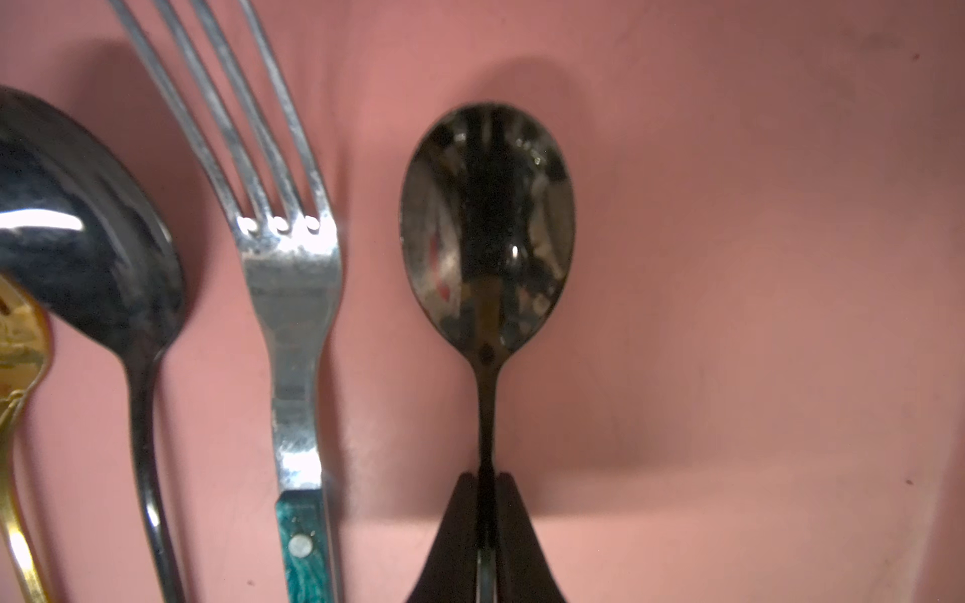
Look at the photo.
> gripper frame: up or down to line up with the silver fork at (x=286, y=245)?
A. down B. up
B.
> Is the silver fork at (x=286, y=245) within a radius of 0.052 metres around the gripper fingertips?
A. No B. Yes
A.
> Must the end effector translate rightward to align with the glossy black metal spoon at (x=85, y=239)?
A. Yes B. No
B.
